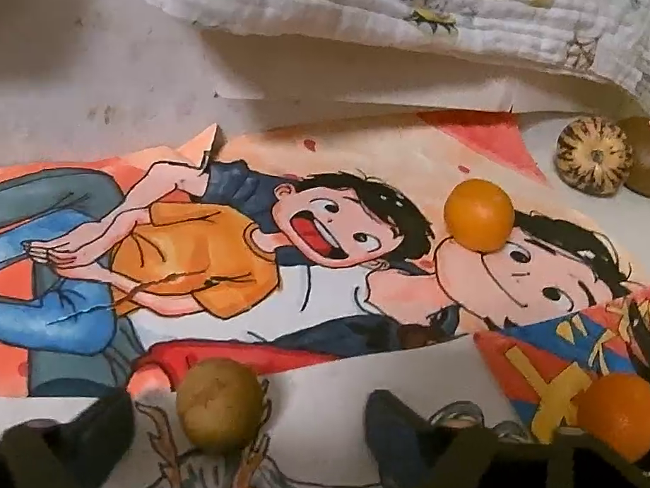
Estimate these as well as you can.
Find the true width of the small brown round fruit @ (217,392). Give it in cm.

2.6

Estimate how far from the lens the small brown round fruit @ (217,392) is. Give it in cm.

14.8

